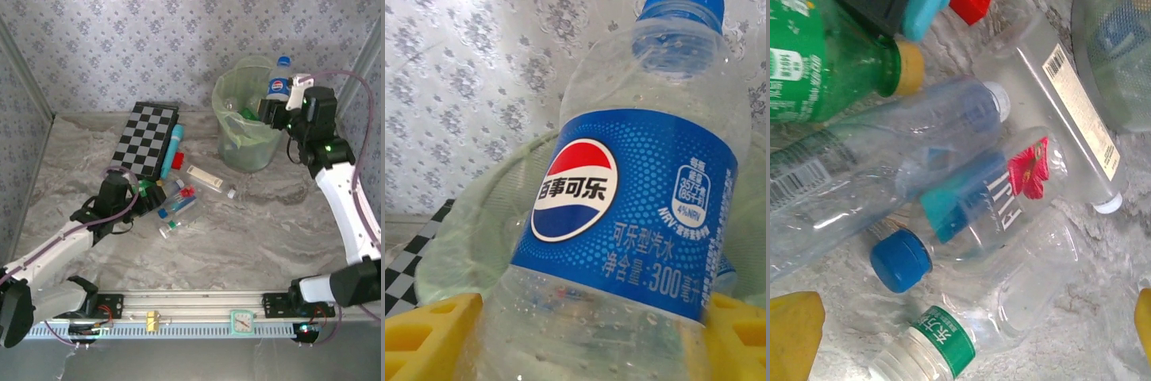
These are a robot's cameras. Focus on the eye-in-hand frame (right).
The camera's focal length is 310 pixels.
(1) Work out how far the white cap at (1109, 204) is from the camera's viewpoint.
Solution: 30.7 cm
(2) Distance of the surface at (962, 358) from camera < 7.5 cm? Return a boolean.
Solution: false
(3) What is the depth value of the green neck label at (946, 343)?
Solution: 17.1 cm
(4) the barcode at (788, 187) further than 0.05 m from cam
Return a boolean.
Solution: true
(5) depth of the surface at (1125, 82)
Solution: 32.7 cm
